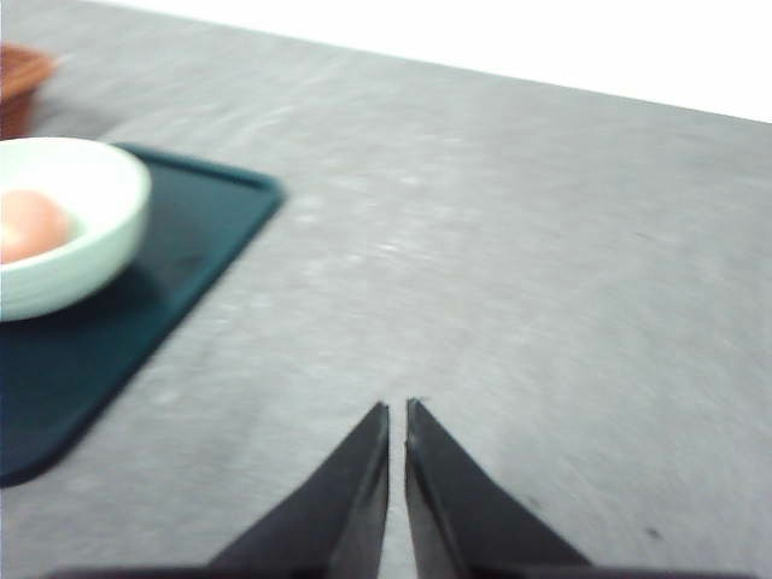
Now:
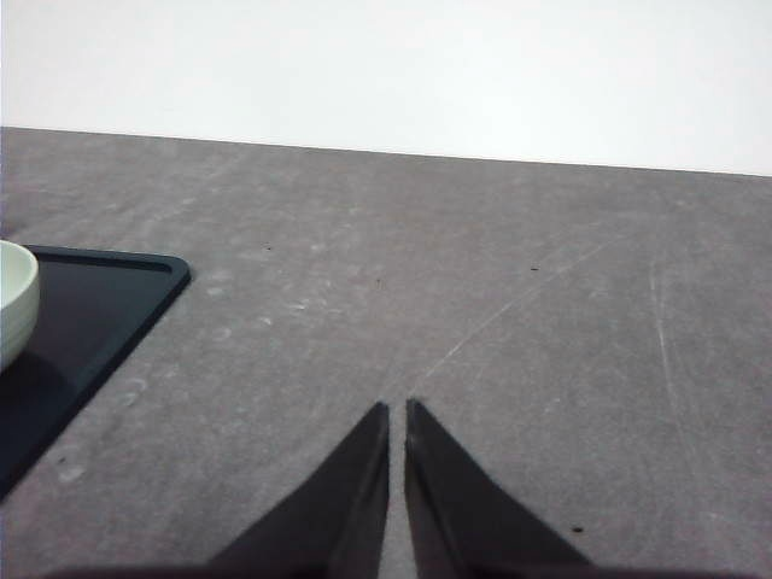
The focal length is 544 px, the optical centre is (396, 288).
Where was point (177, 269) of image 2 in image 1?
[271, 189]
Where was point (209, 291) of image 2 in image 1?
[300, 217]
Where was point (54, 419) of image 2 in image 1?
[155, 336]
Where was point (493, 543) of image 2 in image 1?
on the gripper
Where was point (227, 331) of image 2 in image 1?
[316, 265]
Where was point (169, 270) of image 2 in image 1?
[263, 189]
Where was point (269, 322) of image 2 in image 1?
[358, 261]
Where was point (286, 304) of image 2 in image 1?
[375, 242]
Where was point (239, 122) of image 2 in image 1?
[339, 22]
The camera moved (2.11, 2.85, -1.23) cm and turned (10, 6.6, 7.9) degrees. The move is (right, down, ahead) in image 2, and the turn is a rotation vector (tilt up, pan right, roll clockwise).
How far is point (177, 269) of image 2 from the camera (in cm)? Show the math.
In image 1: (271, 189)
Lens distortion: small
Without the rotation = (271, 189) rotated by (-10, -6.6, -7.9) degrees = (199, 306)
Disparity in y = 306 - 269 = 37 px
Pixels from centre = 306 - 288 = 18 px
Depth = (focal length * move down - pixels from centre * move ahead) / disparity = (544 * 2.85 - 18 * (-1.23)) / 37 = (1550.4 - (-22.14)) / 37 = 1572.54 / 37 = 42.5 cm
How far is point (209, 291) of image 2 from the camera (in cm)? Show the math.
In image 1: (300, 217)
Lens distortion: small
Without the rotation = (300, 217) rotated by (-10, -6.6, -7.9) degrees = (232, 330)
Disparity in y = 330 - 291 = 39 px
Pixels from centre = 330 - 288 = 42 px
Depth = (focal length * move down - pixels from centre * move ahead) / disparity = (544 * 2.85 - 42 * (-1.23)) / 39 = (1550.4 - (-51.66)) / 39 = 1602.06 / 39 = 41.1 cm
